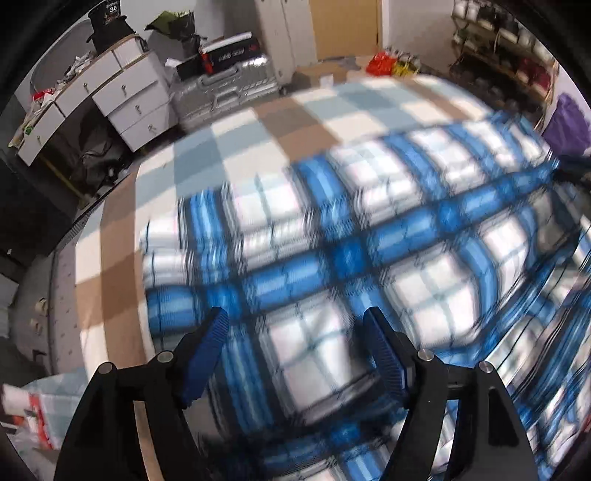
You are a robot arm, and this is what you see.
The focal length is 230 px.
The distance of pixel [323, 79] from the silver ribbed hard suitcase at pixel [225, 93] is about 47.3 cm.
Of the two, pixel [132, 119] and pixel [379, 70], the farther is pixel [379, 70].
In this photo, of the silver ribbed hard suitcase at pixel [225, 93] and pixel [197, 345], the one closer to the camera is pixel [197, 345].
